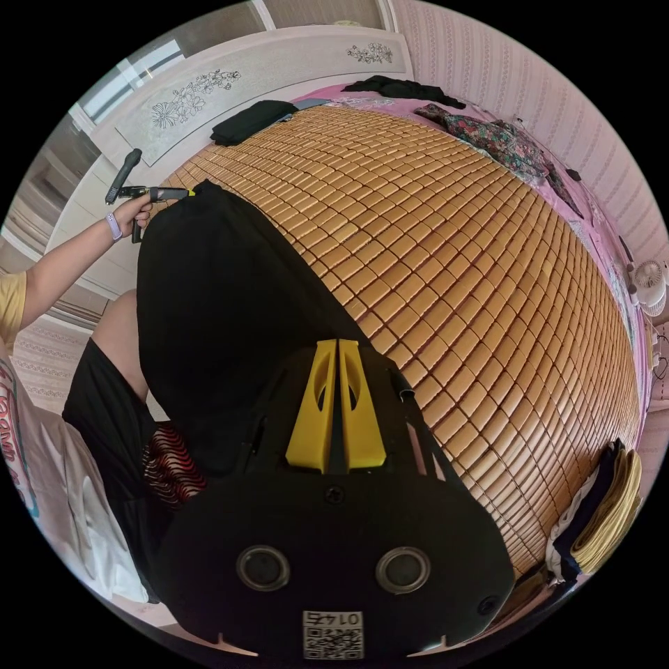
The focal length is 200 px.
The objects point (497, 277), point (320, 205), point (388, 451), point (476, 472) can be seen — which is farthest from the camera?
point (320, 205)

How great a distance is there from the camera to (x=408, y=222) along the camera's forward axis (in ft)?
0.774

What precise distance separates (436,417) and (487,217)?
0.317m

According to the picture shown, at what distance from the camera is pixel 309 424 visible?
69mm

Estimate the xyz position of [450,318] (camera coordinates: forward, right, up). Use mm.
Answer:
(202, 137, 24)

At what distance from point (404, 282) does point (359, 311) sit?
0.066 m

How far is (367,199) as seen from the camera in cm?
25.4

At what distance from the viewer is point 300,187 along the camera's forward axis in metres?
0.281

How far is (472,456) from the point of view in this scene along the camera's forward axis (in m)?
0.163

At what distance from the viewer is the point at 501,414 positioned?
16.7 centimetres

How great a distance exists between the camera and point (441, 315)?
0.204m

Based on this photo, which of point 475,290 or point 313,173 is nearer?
point 475,290

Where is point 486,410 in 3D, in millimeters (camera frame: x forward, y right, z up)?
(172, 175, -80)

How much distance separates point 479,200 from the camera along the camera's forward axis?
0.752 ft

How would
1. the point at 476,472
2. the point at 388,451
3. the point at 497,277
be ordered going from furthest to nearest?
the point at 497,277 → the point at 476,472 → the point at 388,451

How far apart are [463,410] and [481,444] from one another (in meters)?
0.052

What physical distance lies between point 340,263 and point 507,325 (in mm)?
230

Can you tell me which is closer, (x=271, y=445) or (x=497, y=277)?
(x=271, y=445)

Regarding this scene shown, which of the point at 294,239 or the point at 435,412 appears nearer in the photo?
the point at 435,412

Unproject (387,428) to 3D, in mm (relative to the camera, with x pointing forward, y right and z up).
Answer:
(67, 20, -33)

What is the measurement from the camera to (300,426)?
68 millimetres

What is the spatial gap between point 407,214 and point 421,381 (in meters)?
0.234

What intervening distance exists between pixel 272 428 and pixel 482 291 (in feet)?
0.882
